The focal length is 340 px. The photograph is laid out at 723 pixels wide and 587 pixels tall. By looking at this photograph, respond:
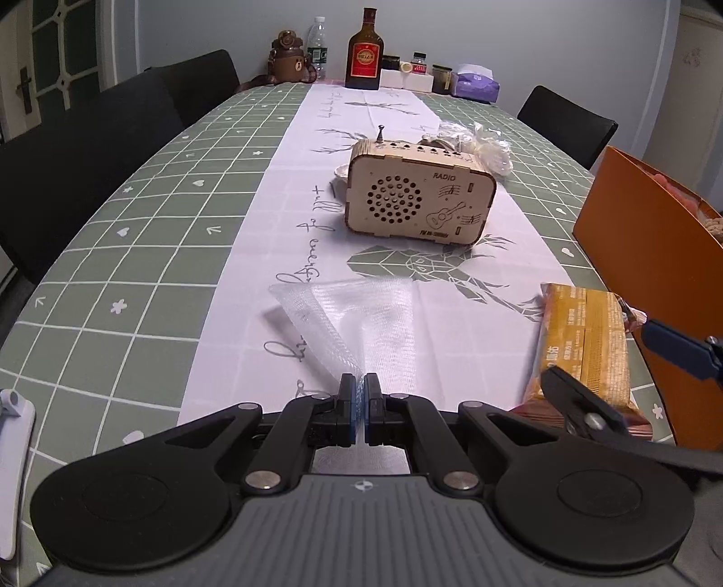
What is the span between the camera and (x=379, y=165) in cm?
23.4

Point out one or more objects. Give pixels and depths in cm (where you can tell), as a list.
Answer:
- wooden radio [420,197]: 25.1 cm
- packet [582,343]: 16.7 cm
- clear mesh plastic bag [361,316]

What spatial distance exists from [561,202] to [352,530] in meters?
0.483

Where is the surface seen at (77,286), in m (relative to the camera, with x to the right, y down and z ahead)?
(-0.236, -0.012, 0.204)

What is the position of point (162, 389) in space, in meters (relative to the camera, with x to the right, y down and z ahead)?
(-0.113, 0.049, 0.161)

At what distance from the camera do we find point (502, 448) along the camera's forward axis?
67mm

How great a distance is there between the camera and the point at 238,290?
22.2 cm

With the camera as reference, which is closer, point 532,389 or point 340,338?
point 532,389

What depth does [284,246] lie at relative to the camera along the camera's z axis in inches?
10.25

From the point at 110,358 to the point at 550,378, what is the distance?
247 mm

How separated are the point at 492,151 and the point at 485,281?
0.232m

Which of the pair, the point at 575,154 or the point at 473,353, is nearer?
the point at 473,353

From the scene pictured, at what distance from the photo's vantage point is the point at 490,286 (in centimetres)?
25.1

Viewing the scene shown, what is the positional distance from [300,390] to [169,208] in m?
0.245

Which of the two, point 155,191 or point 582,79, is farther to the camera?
point 582,79

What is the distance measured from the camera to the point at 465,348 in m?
0.205

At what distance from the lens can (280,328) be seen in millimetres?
202

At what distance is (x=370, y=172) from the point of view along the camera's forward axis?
23.8 centimetres
